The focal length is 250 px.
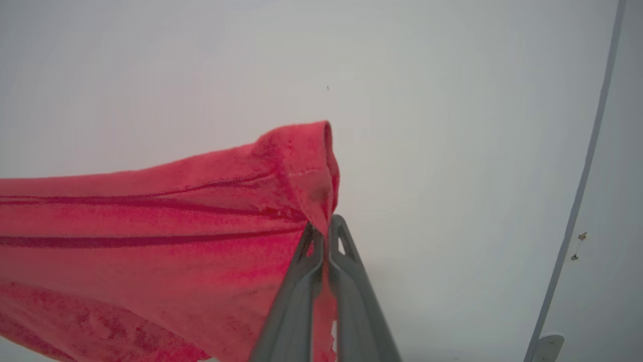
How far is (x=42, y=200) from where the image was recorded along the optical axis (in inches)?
5.79
